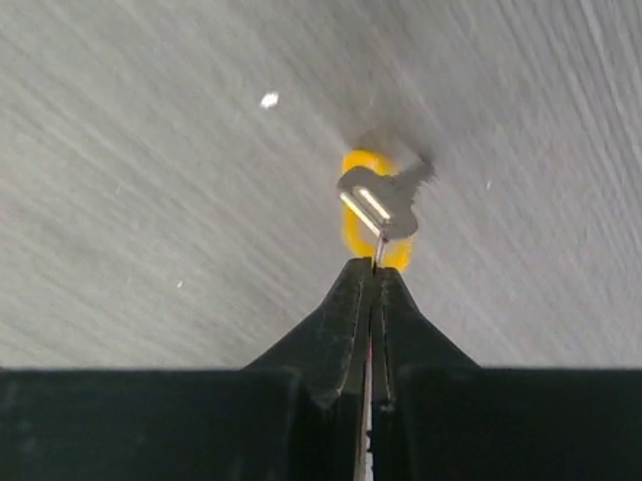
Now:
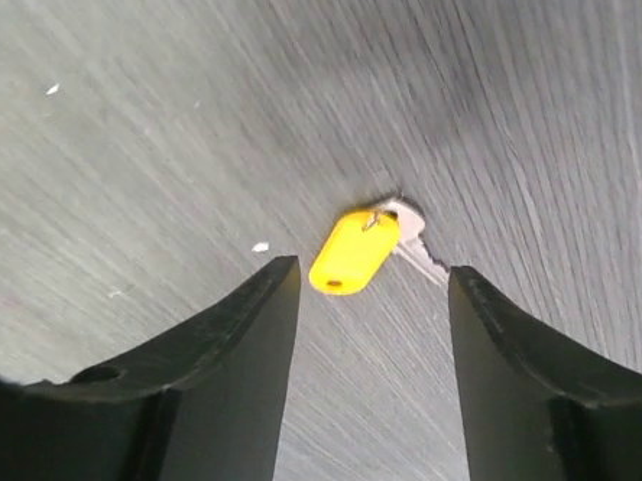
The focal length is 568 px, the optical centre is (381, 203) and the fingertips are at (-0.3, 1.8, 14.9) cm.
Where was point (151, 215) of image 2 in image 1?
[136, 66]
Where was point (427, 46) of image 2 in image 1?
out of view
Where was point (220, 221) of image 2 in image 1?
[215, 65]
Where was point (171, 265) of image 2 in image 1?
[173, 138]
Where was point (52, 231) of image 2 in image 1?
[35, 103]
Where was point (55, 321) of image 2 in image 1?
[66, 232]
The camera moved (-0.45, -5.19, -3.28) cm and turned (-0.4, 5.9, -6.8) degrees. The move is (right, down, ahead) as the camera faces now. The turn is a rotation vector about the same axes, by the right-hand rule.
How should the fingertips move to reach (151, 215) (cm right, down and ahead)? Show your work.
Match in image 1: (136, 66)
Lens distortion: small
With the camera's turn undone = (136, 66) rotated by (0.4, -5.9, 6.8) degrees = (82, 22)
Disparity in y = 22 - 215 = -193 px
Pixels from centre = 22 - 203 = -181 px
Depth = (focal length * move down - pixels from centre * move ahead) / disparity = (568 * (-5.19) - (-181) * (-3.28)) / (-193) = (-2947.92 - 593.68) / (-193) = -3541.6 / (-193) = 18.4 cm
Right of the camera = (x - centre x) * depth / focal length = (151 - 381) * 18.4 / 568 = -7.5 cm
Down from the camera = (y - centre y) * depth / focal length = (215 - 203) * 18.4 / 568 = 0.4 cm
Offset = (right, down, depth) - fingertips = (-7.5, 0.4, 18.4) - (-0.3, 1.8, 14.9) = (-7.2, -1.4, 3.5) cm
If I closed now, would that point be between the fingertips? no
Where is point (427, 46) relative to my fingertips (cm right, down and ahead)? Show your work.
Match in image 1: out of view, so can't triangulate
Estimated depth ~ 14.4 cm
Right of the camera = (x - centre x) * depth / focal length = (427 - 381) * 14.4 / 568 = 1.2 cm
Down from the camera = (y - centre y) * depth / focal length = (46 - 203) * 14.4 / 568 = -4.0 cm
Offset = (right, down, depth) - fingertips = (1.2, -4.0, 14.4) - (-0.3, 1.8, 14.9) = (1.5, -5.8, -0.5) cm
If I closed now, would that point be between the fingertips? no
